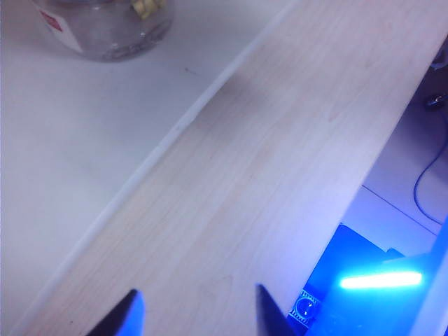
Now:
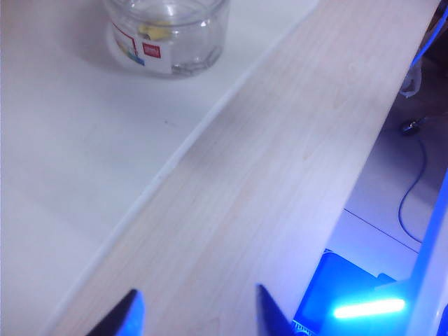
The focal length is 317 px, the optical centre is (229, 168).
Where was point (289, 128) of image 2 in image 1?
[315, 87]
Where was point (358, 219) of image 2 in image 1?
[371, 194]
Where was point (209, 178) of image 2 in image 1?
[227, 136]
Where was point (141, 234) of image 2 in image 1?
[156, 189]
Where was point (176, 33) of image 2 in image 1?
out of view
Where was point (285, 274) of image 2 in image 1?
[301, 238]
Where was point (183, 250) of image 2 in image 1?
[197, 207]
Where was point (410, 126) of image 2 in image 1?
[435, 100]
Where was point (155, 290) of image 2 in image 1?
[168, 245]
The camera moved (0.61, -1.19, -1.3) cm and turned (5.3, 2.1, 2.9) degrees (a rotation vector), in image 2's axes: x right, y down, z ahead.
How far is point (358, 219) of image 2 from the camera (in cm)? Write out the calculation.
In image 1: (371, 194)
Lens distortion: small
Corrected for the turn = (371, 194) rotated by (-5.3, -2.1, -2.9) degrees = (361, 216)
Shift in x = 361 - 358 = 3 px, too small to triangulate
Depth: about 116.0 cm
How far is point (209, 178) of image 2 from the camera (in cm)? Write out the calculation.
In image 1: (227, 136)
Lens distortion: small
Corrected for the turn = (227, 136) rotated by (-5.3, -2.1, -2.9) degrees = (215, 166)
Shift in y = 166 - 178 = -12 px
Pixels from centre = 166 - 168 = -2 px
Depth = (focal length * move down - pixels from centre * move ahead) / shift = (317 * (-1.19) - (-2) * (-1.3)) / (-12) = (-377.23 - 2.6) / (-12) = -379.83 / (-12) = 31.7 cm
